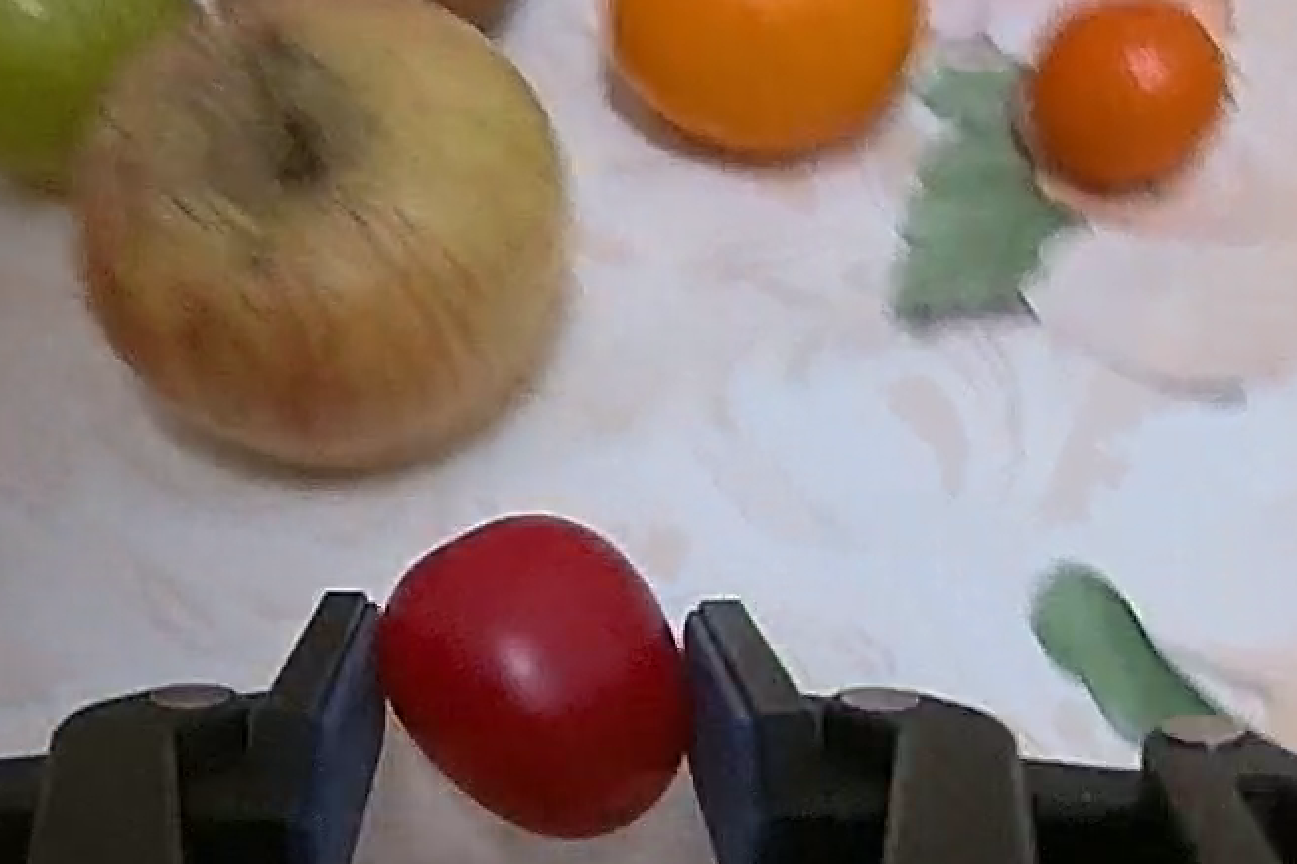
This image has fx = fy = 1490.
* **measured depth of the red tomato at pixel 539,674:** 13.2 cm
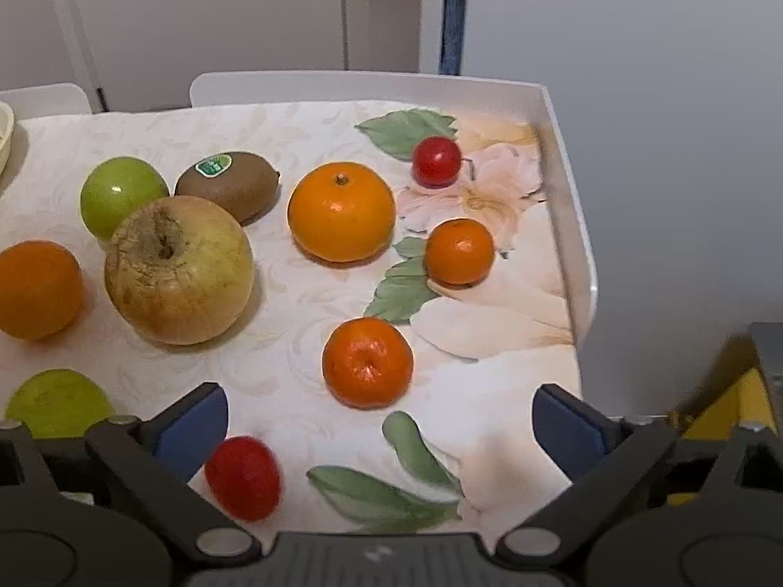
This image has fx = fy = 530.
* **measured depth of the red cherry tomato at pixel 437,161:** 32.5 cm
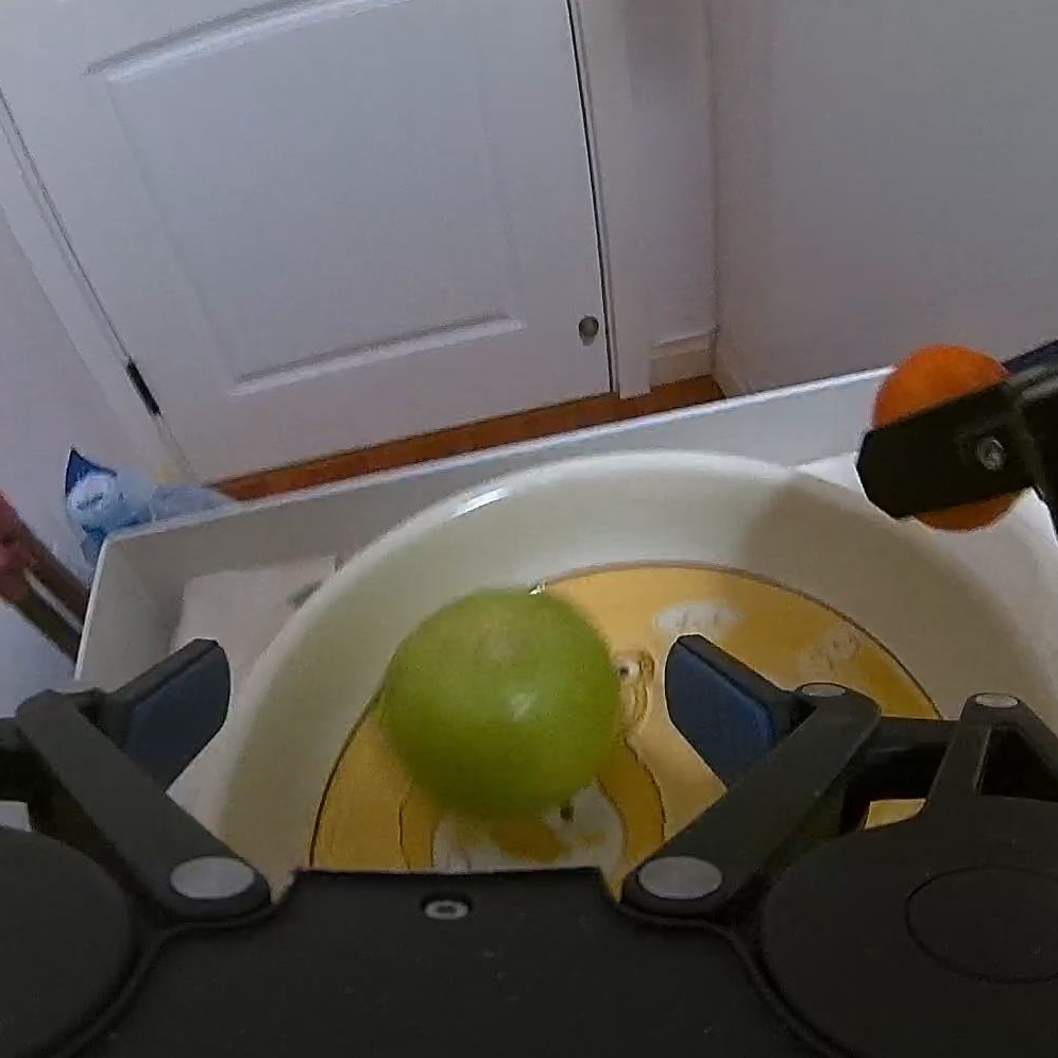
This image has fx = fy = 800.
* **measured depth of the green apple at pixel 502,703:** 15.1 cm
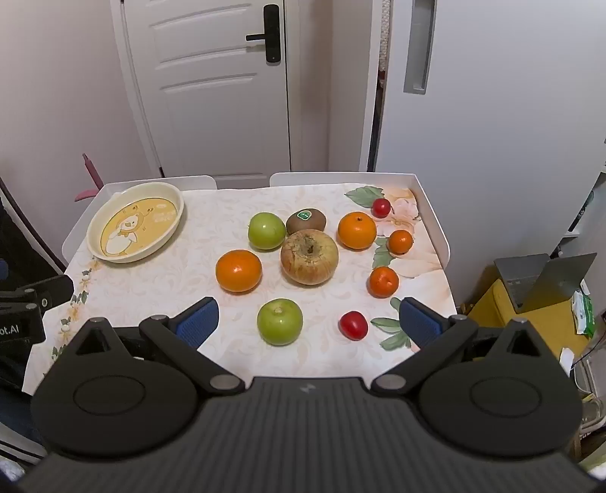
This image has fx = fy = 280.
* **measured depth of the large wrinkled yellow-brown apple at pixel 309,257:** 34.3 cm
